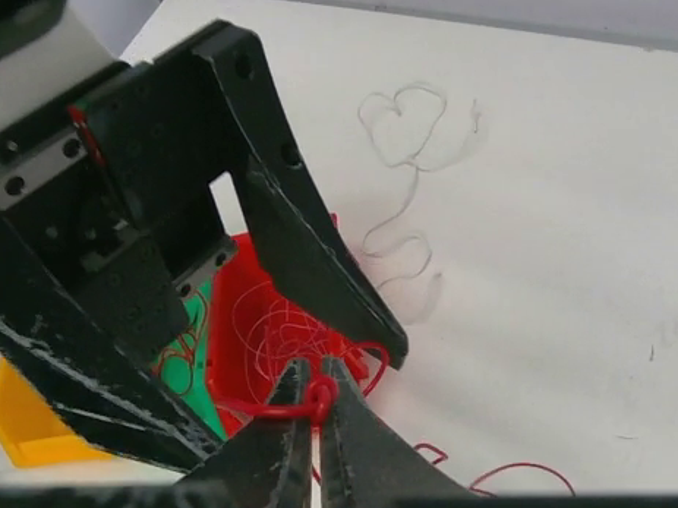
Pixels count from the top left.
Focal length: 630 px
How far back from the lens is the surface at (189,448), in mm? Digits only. 198
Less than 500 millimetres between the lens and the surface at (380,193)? No
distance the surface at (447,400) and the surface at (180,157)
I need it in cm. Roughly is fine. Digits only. 37
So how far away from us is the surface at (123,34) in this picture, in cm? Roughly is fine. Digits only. 98
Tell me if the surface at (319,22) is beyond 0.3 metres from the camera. Yes
